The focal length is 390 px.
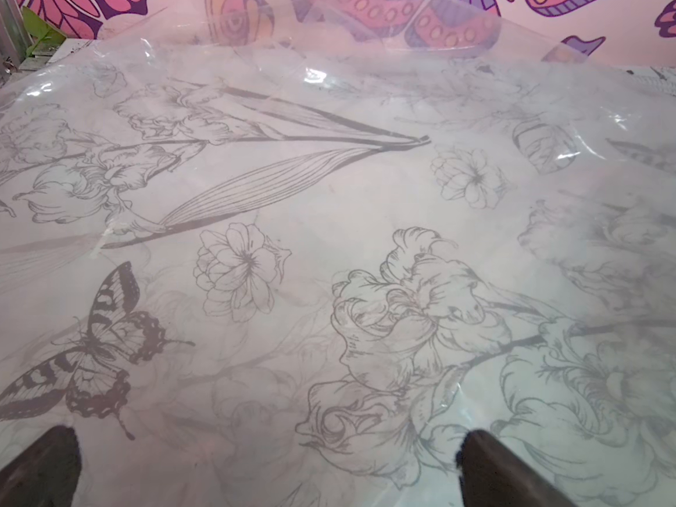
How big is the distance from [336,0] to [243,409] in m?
0.351

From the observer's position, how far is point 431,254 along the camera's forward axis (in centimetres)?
24.5

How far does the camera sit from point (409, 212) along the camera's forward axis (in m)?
0.263

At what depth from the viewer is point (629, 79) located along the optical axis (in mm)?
412

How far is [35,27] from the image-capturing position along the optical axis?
0.336 metres

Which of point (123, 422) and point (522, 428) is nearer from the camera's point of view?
point (123, 422)

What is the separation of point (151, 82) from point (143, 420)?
0.269m

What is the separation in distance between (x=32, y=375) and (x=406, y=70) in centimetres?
36.5

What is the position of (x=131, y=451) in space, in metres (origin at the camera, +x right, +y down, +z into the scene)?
(-0.087, 0.078, 0.156)

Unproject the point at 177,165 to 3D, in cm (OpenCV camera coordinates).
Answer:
(-11.3, -5.8, 25.6)

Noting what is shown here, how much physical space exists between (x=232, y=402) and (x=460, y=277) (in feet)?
0.463

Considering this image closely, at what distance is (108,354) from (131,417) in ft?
0.105

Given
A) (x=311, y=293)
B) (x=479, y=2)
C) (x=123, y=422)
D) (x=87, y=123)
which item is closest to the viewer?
(x=123, y=422)

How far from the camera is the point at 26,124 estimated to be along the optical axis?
25.9 cm

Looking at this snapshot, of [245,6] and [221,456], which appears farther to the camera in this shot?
[245,6]

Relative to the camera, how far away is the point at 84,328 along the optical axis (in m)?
0.180

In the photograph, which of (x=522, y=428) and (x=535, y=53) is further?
(x=535, y=53)

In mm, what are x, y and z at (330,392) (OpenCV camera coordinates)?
(-5, 60, 186)

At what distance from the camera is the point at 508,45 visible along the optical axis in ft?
1.384

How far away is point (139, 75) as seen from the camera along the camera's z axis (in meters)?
0.315

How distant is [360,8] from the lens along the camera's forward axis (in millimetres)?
372

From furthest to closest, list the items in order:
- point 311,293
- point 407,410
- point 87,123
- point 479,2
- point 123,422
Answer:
point 479,2, point 87,123, point 311,293, point 407,410, point 123,422

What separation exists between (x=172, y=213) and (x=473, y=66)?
31.8cm
